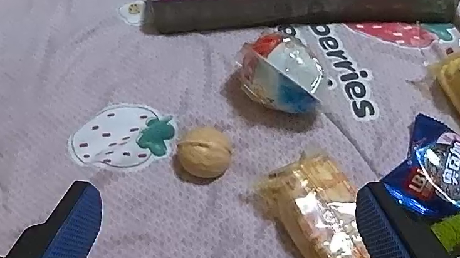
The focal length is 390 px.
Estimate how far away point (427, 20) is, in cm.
35.0
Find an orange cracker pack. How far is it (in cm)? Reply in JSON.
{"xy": [316, 220], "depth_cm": 19.8}
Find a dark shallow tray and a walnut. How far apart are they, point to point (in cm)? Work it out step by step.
Dark shallow tray: pixel (301, 14), depth ≈ 34.7 cm
Walnut: pixel (203, 153), depth ≈ 24.1 cm
Gap in the image plane ≈ 13.4 cm
Depth gap = 34.7 - 24.1 = 10.6 cm
Total distance = √(gap in the image plane² + depth gap²) = √(13.4² + 10.6²) = 17.1 cm
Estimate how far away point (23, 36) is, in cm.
34.0
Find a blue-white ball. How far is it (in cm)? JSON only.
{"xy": [282, 75], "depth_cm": 25.0}
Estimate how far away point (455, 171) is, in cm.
21.0
